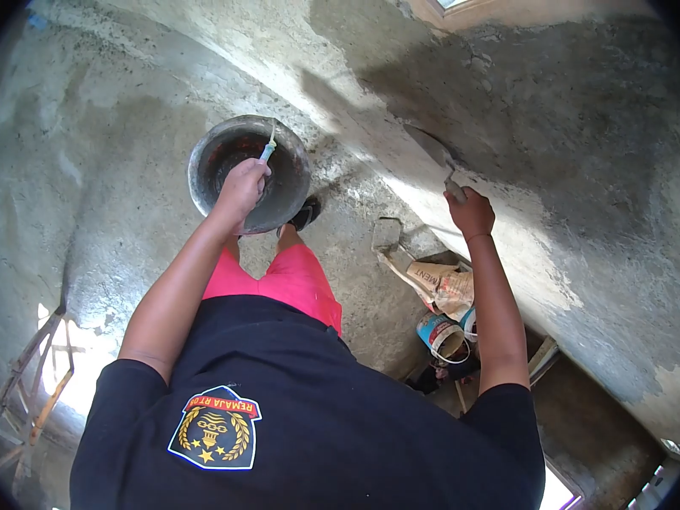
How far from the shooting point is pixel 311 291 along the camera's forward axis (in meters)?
0.614

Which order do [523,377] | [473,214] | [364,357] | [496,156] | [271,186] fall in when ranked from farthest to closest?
[364,357] > [271,186] > [473,214] > [496,156] > [523,377]

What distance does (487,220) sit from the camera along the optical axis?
464 mm

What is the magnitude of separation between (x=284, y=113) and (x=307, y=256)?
2.202ft

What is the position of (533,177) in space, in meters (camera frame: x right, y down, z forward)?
(0.352, -0.142, 0.367)

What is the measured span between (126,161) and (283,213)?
901 mm

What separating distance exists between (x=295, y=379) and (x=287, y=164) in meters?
0.570

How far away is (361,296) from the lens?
1.598m

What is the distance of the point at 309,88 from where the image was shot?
712mm

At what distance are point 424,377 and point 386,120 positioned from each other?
203.7cm

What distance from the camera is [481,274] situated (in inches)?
16.48

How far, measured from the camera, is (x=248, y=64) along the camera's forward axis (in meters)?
0.768

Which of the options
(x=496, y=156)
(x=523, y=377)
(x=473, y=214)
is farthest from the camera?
(x=473, y=214)

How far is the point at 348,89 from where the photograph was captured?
576mm

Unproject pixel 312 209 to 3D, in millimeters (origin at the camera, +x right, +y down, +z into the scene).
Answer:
(-133, -219, 1257)

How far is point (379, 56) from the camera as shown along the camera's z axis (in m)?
0.365

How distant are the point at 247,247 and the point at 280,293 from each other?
2.608ft

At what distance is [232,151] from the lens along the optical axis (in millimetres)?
642

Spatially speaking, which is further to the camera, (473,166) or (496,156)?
(473,166)

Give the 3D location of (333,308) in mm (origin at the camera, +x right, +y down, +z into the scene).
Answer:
(-14, 125, 606)

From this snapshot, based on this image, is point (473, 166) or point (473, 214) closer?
point (473, 214)

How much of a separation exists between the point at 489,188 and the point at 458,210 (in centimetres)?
14.8

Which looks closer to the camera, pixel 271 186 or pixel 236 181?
pixel 236 181
